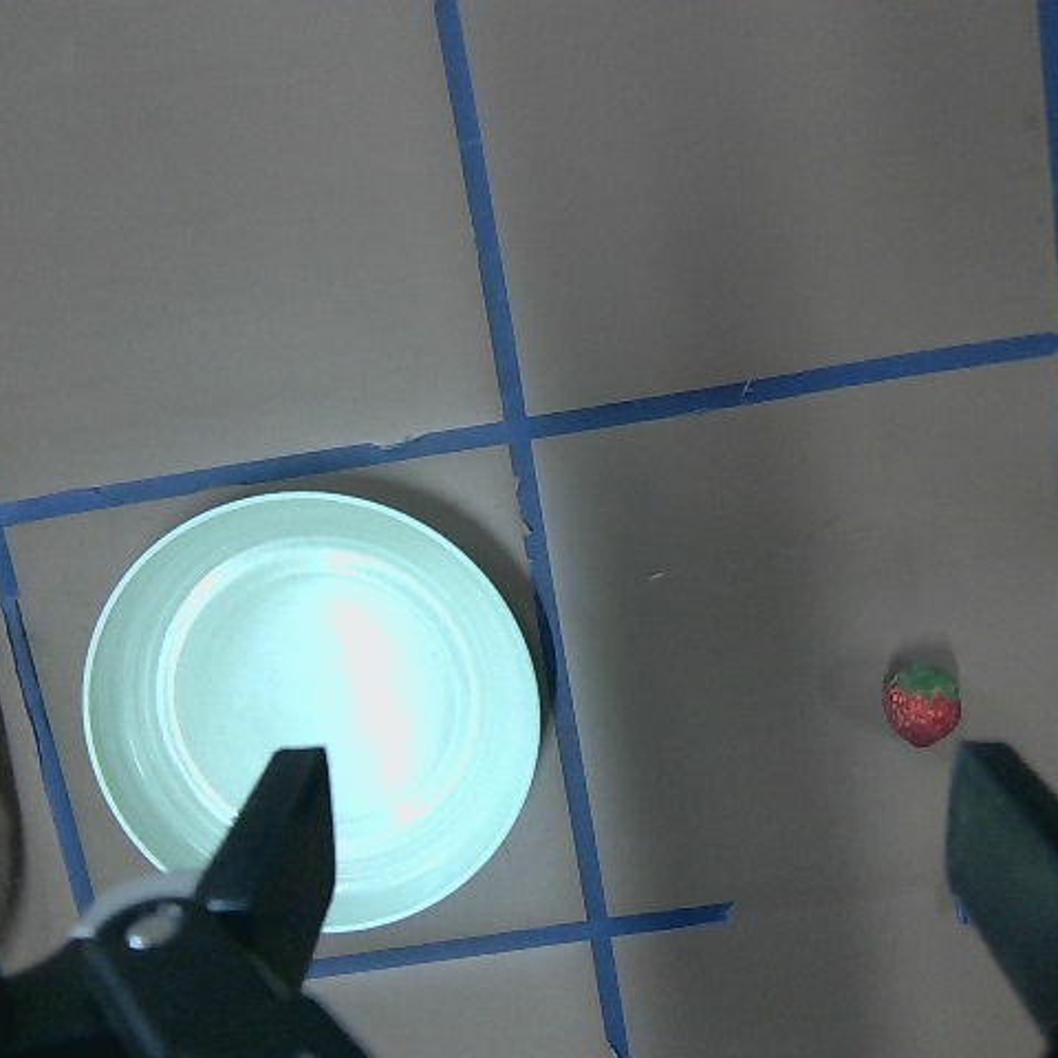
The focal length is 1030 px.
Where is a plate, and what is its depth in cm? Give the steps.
Position in the image: (294, 618)
Endpoints: (100, 622), (529, 783)
Size in the image = sqrt((529 - 100)**2 + (783 - 622)**2) = 458 px
True size ~ 19.7 cm
Depth = focal length * true size / size in the image = 1030 * 19.7 / 458 = 44.3 cm
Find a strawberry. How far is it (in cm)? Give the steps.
Position in the image: (922, 695)
Endpoints: (894, 675), (950, 731)
Size in the image = sqrt((950 - 894)**2 + (731 - 675)**2) = 79 px
True size ~ 3.2 cm
Depth = focal length * true size / size in the image = 1030 * 3.2 / 79 = 41.7 cm
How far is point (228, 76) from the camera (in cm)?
42.0
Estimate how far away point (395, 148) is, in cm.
42.4
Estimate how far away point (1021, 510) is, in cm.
44.7
